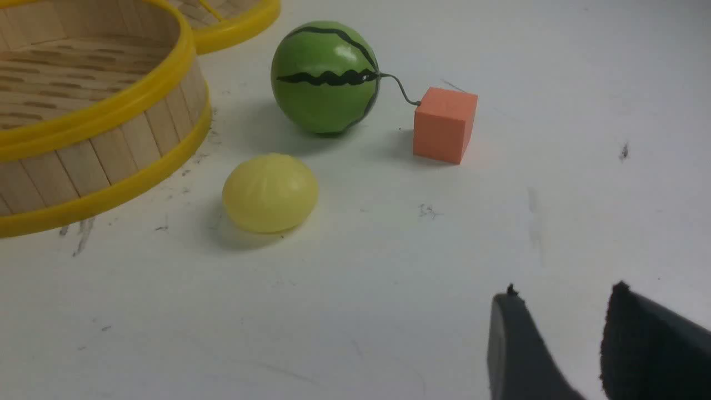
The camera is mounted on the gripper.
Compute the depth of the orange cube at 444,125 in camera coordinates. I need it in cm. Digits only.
33.8
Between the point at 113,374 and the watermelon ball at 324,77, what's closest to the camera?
point at 113,374
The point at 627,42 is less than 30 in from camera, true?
Yes
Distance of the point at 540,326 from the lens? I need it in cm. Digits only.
26.2
